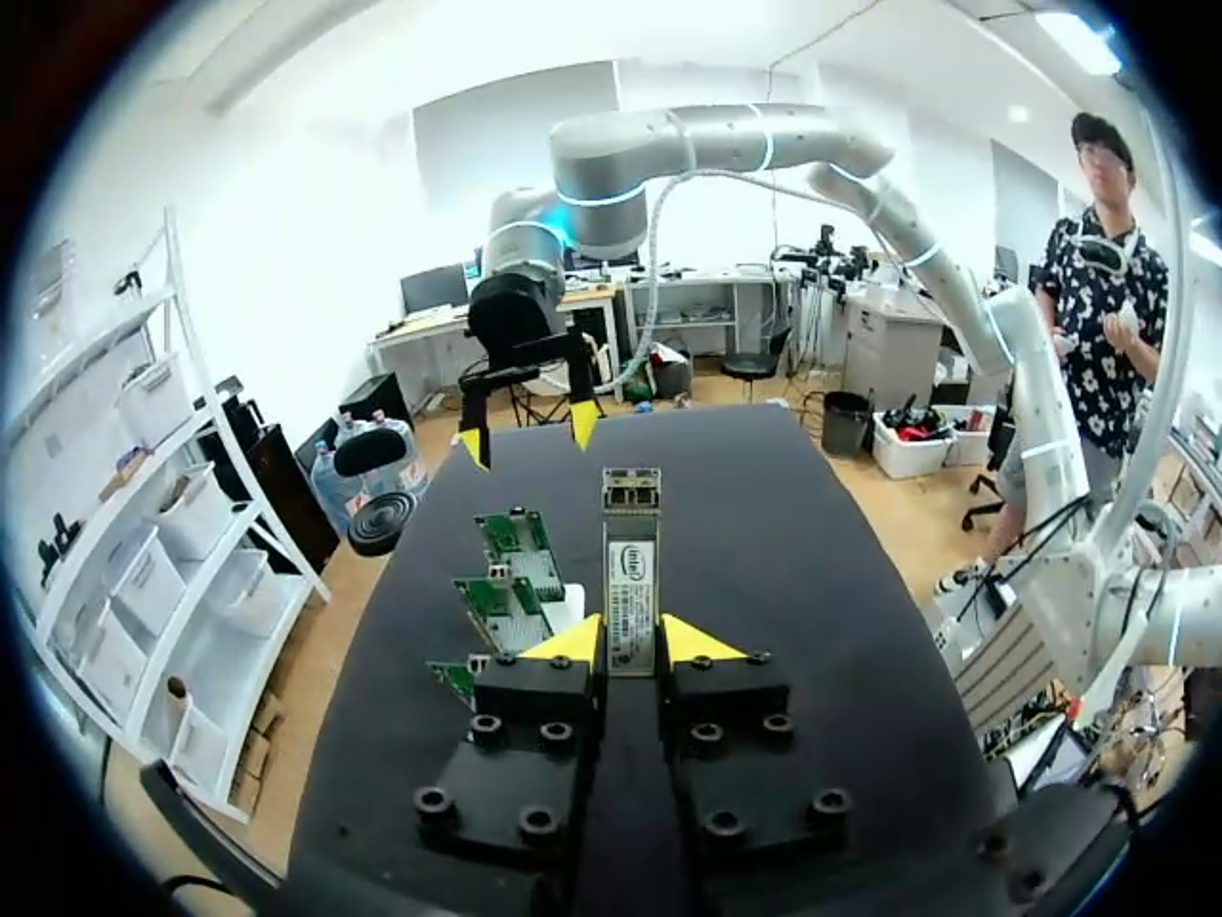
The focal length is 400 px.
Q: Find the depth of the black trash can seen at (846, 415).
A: Roughly 1.709 m from the viewpoint.
